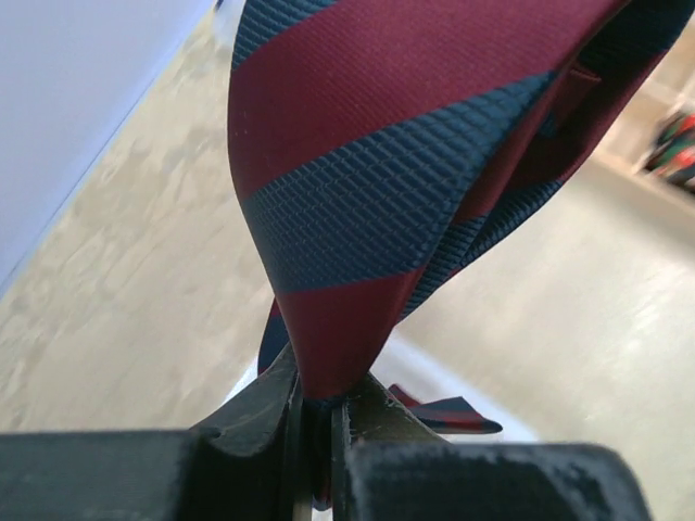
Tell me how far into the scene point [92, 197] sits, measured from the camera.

That's 53.9 cm.

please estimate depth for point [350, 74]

Estimated at 7.1 cm.

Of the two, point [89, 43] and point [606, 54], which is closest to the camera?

Point [606, 54] sits closer.

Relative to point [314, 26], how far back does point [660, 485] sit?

33.3 cm.

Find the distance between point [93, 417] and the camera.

Approximately 50.0 cm.

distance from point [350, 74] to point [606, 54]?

Around 7.7 cm.

